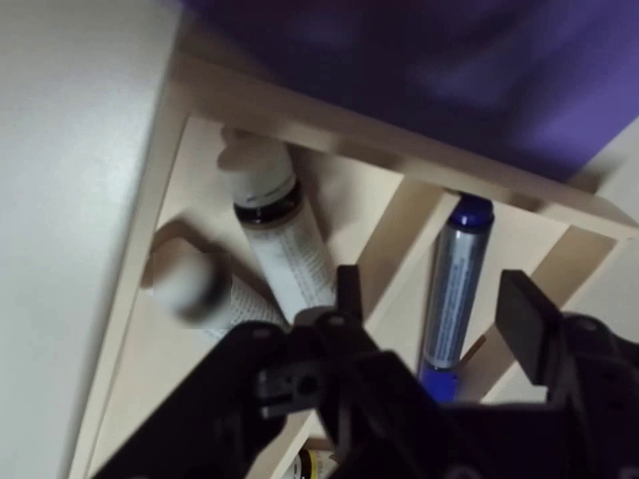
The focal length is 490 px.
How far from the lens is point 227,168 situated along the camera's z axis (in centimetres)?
14.8

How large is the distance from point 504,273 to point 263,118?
0.305 feet

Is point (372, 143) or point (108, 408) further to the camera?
point (108, 408)

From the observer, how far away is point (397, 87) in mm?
160

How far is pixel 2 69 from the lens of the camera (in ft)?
0.447

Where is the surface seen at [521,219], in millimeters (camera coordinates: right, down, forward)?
(86, -9, 204)

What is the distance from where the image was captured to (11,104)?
0.142 metres

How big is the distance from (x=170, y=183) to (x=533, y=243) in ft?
0.509

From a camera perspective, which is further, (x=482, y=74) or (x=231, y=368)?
(x=482, y=74)

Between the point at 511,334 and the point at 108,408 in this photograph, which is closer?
the point at 511,334

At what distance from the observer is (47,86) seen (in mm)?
141

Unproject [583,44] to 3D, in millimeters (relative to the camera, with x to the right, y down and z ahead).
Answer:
(91, -67, 164)

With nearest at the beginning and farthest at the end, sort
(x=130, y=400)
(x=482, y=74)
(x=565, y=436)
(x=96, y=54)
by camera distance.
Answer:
(x=565, y=436)
(x=96, y=54)
(x=482, y=74)
(x=130, y=400)

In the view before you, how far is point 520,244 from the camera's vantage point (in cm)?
21.3

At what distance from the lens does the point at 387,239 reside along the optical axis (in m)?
0.184

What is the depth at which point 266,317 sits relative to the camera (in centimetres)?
18.9

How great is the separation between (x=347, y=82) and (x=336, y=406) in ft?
0.327

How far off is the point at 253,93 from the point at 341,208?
0.057 m

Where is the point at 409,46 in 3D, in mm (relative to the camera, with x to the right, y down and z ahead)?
(28, -61, 153)

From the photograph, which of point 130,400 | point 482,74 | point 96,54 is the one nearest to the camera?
point 96,54

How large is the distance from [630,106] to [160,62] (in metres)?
0.171

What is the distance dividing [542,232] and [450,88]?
0.282 ft

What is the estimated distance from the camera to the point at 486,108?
0.564 ft
